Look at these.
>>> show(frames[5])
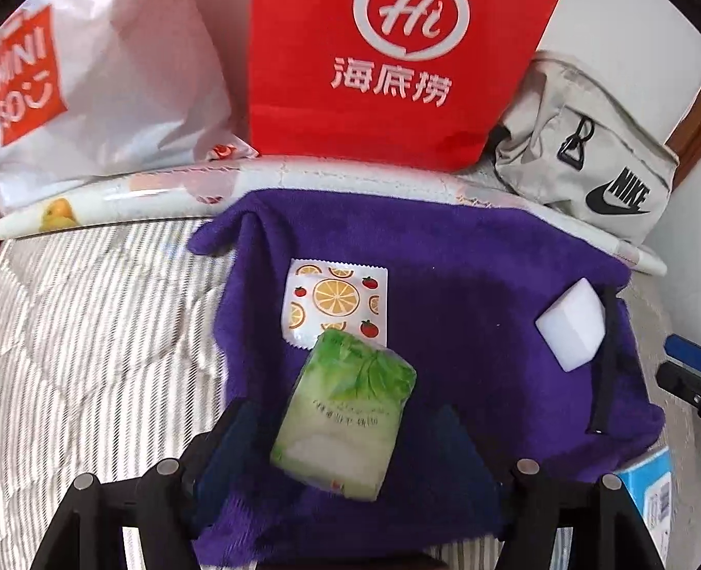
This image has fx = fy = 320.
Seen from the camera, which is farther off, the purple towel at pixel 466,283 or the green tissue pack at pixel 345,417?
purple towel
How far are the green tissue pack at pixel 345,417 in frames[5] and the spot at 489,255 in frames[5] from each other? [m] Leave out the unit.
0.176
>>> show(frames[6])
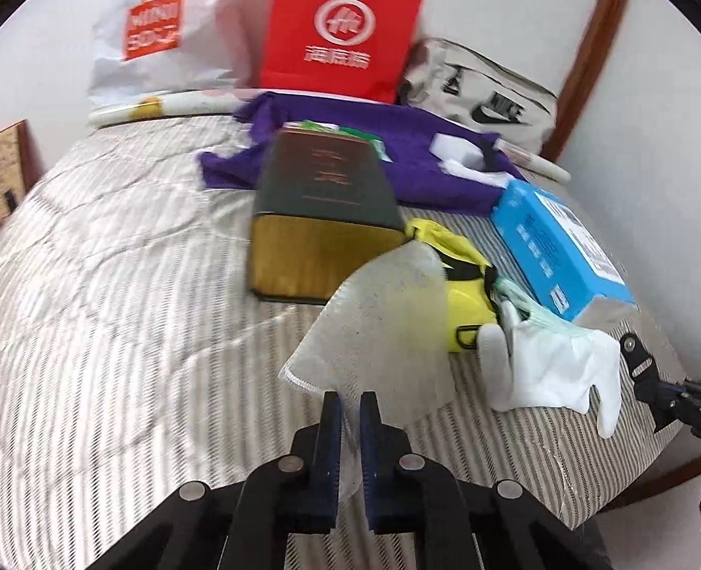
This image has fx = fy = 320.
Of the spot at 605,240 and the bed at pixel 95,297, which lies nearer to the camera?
bed at pixel 95,297
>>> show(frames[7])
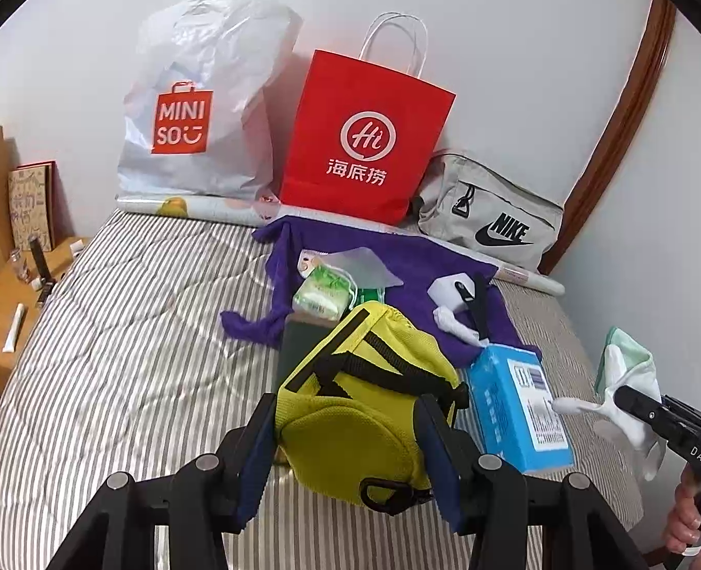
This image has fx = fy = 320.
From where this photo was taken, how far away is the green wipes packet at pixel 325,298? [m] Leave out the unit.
0.346
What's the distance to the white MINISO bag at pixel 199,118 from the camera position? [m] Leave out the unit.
0.344
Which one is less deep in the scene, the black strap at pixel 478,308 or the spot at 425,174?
black strap at pixel 478,308
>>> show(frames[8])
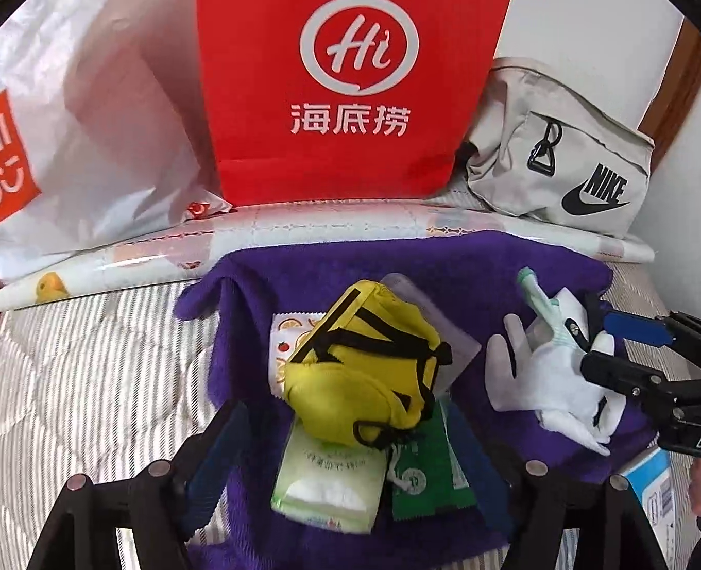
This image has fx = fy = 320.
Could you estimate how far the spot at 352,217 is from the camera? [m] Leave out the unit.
0.239
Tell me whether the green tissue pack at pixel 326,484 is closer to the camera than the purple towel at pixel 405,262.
yes
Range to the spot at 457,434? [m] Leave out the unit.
0.096
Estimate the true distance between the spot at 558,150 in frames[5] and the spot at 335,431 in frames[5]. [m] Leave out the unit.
0.330
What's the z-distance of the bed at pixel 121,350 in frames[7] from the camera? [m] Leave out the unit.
0.251
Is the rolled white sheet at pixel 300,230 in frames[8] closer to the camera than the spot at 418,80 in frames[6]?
yes
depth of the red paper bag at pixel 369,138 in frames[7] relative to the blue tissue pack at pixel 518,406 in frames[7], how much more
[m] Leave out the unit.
0.184
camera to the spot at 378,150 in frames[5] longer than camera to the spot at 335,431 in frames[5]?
yes
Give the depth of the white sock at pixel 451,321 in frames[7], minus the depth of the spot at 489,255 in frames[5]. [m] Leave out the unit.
0.154
